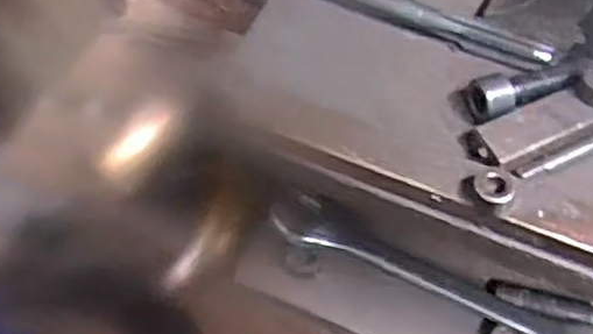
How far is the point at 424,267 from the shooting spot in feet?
1.193

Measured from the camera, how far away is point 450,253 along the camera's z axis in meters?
0.363

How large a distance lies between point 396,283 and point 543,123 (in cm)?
13.1

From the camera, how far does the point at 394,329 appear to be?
35.4 cm

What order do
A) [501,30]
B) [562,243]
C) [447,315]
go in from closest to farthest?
1. [562,243]
2. [501,30]
3. [447,315]

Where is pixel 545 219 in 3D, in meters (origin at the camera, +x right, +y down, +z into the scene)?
(0.073, 0.015, 0.228)

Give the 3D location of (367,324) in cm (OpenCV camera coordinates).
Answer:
(3.2, 7.1, 35.6)

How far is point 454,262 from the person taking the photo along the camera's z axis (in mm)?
363

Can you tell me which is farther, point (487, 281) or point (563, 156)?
point (487, 281)

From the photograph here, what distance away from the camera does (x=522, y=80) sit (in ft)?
0.844

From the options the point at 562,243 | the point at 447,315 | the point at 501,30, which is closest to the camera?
the point at 562,243

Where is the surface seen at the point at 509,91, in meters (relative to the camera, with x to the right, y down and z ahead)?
(0.069, -0.025, 0.254)

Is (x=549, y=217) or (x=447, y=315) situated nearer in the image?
(x=549, y=217)

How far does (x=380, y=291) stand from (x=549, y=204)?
0.140 meters

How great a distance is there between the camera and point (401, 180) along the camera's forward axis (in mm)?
240

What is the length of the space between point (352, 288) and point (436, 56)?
0.127 m

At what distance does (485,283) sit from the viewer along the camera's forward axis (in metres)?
0.355

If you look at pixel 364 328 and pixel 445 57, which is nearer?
pixel 445 57

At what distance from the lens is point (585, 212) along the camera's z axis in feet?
0.752

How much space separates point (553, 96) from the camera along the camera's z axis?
0.833 feet

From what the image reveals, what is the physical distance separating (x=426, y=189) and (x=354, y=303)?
133mm

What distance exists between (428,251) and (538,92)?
129mm
